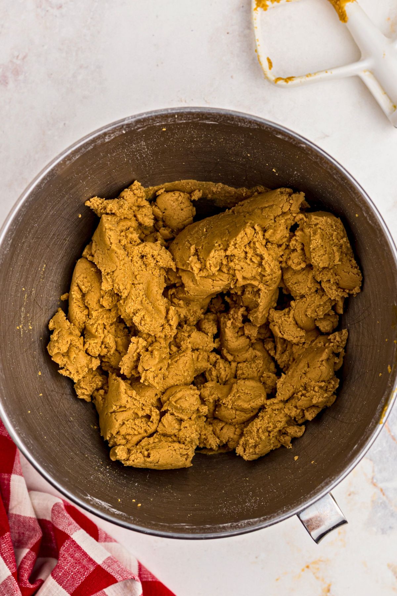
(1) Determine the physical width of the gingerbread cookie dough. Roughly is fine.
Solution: 0.19m
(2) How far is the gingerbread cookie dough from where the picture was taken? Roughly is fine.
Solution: 0.44m
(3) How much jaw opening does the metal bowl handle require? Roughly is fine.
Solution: 0.02m
